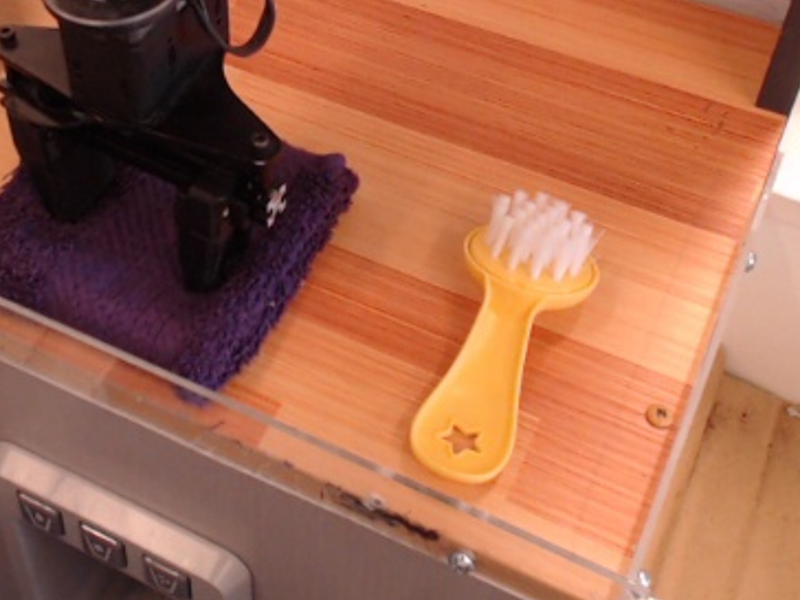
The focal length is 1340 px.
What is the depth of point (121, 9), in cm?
35.2
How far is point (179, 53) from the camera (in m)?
0.386
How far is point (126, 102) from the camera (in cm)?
37.9
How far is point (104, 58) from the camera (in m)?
0.371
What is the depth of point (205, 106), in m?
0.390
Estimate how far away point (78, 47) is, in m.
0.375
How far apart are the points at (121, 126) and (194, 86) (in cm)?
2.5
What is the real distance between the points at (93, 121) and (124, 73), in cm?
2.6
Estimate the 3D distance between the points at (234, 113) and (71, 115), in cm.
5.8
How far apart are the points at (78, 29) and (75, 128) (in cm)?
5.3
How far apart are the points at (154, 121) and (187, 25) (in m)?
0.029
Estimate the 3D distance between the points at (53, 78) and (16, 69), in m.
0.015
